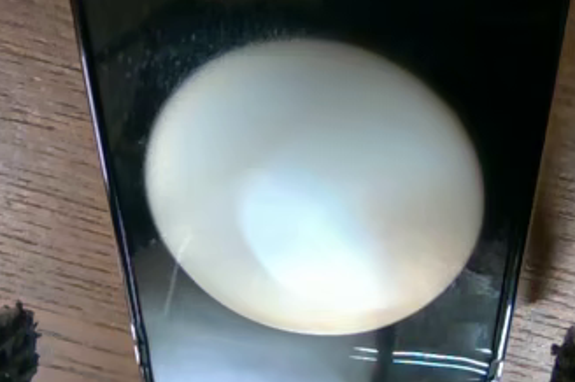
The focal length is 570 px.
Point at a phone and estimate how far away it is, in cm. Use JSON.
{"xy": [316, 183], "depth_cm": 8.9}
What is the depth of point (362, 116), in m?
0.085
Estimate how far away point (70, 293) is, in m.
0.123
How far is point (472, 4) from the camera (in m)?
0.079
